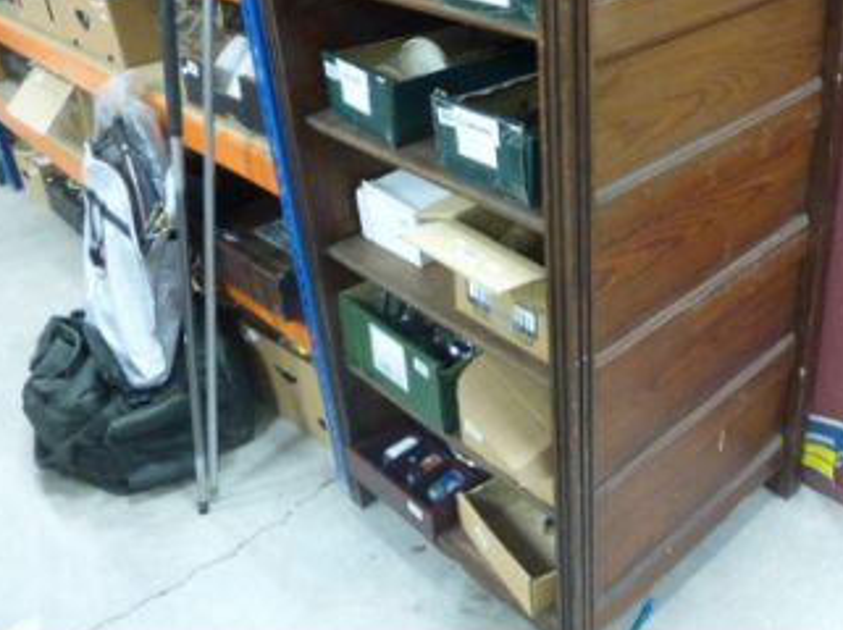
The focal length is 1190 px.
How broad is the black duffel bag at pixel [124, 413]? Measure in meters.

0.56 metres

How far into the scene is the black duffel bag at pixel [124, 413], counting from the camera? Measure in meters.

2.84 metres

